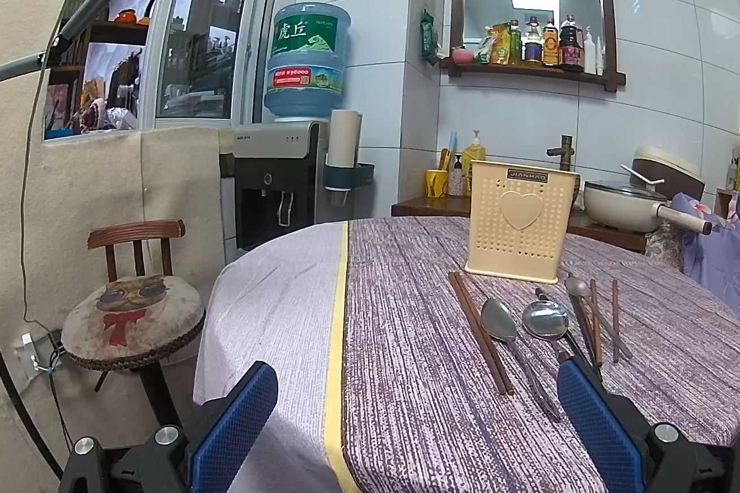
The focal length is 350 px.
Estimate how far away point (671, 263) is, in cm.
81.5
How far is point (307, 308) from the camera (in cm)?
33.9
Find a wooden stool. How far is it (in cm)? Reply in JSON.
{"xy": [131, 323], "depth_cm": 43.5}
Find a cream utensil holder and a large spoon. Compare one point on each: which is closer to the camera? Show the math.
Cream utensil holder: pixel (518, 205), depth ≈ 43.5 cm
Large spoon: pixel (496, 318), depth ≈ 31.2 cm
Depths: 31.2 < 43.5
Closer to the camera: large spoon
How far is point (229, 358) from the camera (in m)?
0.244
